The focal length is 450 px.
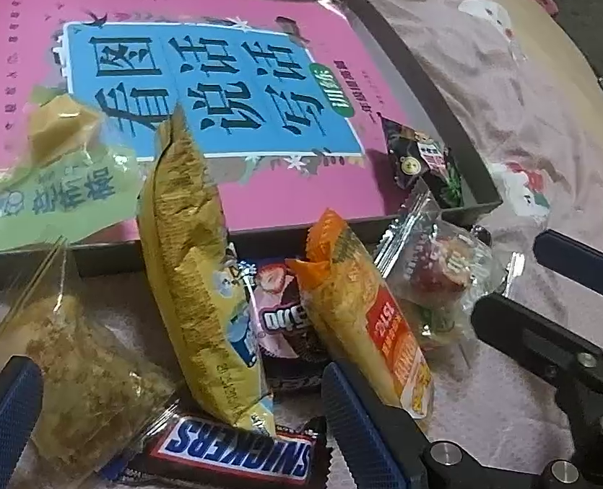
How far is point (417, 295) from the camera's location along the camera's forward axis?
192mm

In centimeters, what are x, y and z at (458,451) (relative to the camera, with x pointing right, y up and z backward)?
(3.4, -4.1, -8.1)

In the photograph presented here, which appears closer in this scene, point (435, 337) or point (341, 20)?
point (435, 337)

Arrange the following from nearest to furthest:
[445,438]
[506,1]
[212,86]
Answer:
1. [445,438]
2. [212,86]
3. [506,1]

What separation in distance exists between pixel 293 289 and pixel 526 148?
32.6cm

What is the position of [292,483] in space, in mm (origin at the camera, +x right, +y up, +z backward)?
(1, -87, -147)

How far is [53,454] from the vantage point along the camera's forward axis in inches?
4.34

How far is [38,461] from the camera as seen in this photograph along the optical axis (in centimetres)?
11.6

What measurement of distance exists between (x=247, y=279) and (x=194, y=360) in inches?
1.75

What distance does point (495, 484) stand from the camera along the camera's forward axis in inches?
2.93

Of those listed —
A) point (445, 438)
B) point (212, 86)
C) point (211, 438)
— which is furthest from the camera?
point (212, 86)

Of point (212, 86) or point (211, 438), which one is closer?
point (211, 438)

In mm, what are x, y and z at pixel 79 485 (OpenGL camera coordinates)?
(-68, -80, -116)

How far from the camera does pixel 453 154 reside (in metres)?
0.294

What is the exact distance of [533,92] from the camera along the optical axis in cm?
48.4

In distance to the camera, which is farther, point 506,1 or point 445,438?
point 506,1

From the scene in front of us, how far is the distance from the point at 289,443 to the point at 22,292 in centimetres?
10.9

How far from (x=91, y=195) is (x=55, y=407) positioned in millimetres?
78

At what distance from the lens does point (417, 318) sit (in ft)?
0.664

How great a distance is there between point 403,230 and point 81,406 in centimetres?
15.0

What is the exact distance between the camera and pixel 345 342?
0.481ft

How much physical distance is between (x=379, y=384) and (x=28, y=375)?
115 millimetres

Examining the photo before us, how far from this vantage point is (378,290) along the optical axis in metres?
0.166
